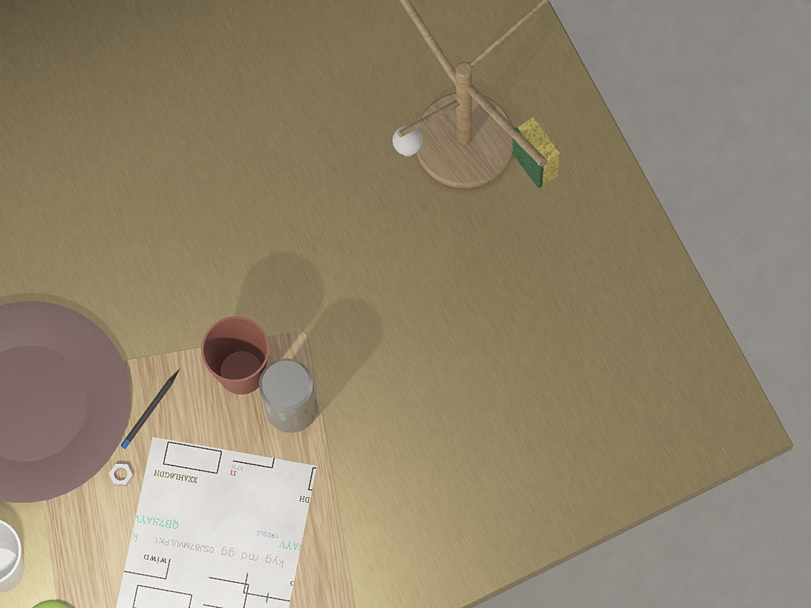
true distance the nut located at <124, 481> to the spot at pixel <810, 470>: 3.9 feet
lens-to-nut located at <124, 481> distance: 12.5 feet
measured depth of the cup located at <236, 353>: 12.7 feet
